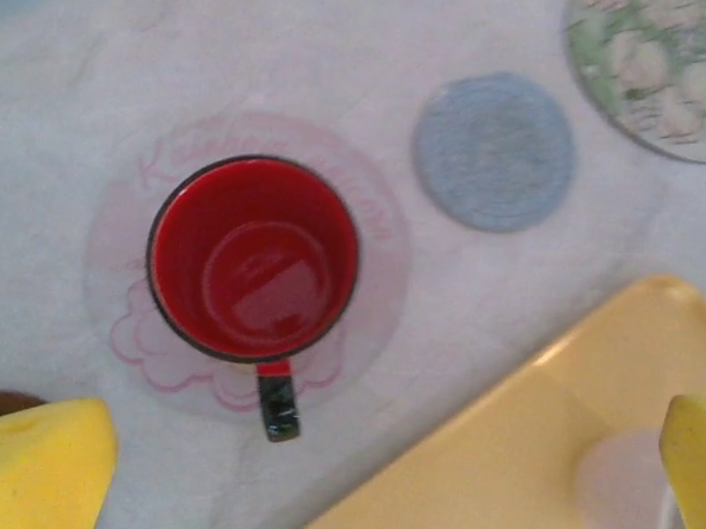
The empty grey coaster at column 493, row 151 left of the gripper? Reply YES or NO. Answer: NO.
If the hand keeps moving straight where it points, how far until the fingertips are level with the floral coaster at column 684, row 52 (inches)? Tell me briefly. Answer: About 13.2 in, forward only.
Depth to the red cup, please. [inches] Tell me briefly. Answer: It's roughly 12.1 in from the lens.
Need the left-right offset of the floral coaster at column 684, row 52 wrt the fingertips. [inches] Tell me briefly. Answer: Something like 8.6 in to the right.
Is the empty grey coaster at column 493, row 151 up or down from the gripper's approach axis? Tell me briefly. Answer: Shift down.
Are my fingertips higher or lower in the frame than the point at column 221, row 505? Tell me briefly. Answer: In the frame, the fingertips appear higher than the point at column 221, row 505.
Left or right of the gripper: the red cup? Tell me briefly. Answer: Left.
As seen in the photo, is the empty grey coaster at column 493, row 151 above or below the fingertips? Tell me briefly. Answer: In the photo, the empty grey coaster at column 493, row 151 is above the fingertips.
